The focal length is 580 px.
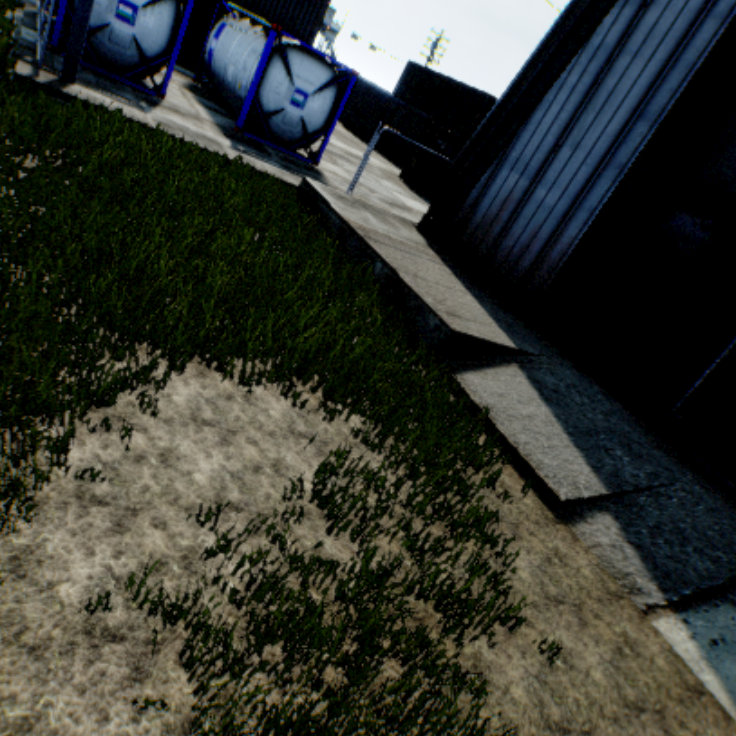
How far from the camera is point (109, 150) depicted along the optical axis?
30.1 feet

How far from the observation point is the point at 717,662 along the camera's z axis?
5641 mm

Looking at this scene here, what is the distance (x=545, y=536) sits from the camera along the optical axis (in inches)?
248

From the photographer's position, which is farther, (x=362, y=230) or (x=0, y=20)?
(x=0, y=20)

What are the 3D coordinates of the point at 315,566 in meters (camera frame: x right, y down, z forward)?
(-0.40, 1.48, 4.24)

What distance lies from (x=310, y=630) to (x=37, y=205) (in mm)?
6290

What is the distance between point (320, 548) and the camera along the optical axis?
4.42 meters

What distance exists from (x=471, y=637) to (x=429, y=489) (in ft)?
5.73

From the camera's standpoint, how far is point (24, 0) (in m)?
20.7

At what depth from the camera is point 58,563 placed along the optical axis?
3.24m

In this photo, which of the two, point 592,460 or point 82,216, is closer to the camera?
point 82,216

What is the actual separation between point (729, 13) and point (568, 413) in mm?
7174

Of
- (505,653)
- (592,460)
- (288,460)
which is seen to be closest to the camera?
(505,653)

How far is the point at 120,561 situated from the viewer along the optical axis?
3455 mm

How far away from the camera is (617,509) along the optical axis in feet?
23.6

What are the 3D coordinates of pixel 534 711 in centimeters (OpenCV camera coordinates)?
(117, 245, 410)

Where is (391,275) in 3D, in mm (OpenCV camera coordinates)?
(380, -1593, 10207)

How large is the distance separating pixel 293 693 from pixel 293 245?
25.7 ft

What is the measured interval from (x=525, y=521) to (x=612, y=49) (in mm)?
9860

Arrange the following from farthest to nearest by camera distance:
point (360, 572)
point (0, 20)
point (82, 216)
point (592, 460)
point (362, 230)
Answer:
1. point (0, 20)
2. point (362, 230)
3. point (592, 460)
4. point (82, 216)
5. point (360, 572)

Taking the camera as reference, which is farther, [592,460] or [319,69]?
[319,69]

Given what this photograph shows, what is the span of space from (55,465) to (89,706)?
1.68 meters

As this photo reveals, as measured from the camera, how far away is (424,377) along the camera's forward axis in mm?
7872
